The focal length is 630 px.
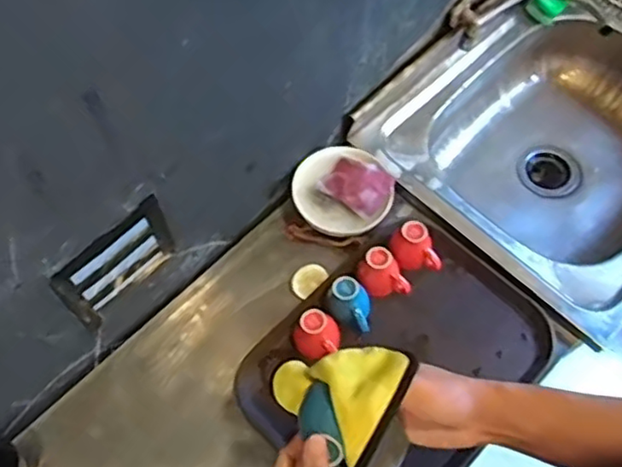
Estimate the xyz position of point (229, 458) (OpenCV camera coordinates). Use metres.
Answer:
(-0.114, 0.313, 0.865)

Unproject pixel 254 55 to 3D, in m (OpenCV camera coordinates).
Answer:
(-0.063, -0.197, 0.710)

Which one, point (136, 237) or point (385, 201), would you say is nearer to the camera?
point (136, 237)

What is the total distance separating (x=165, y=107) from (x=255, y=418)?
437 mm

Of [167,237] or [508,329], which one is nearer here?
[167,237]

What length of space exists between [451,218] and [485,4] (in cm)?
35.7

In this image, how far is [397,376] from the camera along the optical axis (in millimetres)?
551

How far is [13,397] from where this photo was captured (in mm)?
788

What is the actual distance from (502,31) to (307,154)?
466 mm

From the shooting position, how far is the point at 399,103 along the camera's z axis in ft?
3.40

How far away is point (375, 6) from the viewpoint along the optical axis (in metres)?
0.82

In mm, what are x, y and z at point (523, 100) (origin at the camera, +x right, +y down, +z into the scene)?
(387, -242, 1188)

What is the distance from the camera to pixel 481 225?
3.149 feet

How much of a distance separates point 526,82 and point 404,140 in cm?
33.7

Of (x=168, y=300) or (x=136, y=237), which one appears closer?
(x=136, y=237)

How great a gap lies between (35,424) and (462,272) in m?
0.65

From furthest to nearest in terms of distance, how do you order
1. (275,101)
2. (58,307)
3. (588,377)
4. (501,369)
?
(588,377)
(501,369)
(275,101)
(58,307)

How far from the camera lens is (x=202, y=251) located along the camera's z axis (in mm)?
898

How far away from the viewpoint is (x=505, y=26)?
1.15 m

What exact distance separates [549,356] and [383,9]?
1.723 ft

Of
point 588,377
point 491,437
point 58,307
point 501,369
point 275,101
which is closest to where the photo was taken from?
point 491,437

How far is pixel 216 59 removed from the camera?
66.3 centimetres

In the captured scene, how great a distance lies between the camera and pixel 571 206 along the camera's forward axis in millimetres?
1129
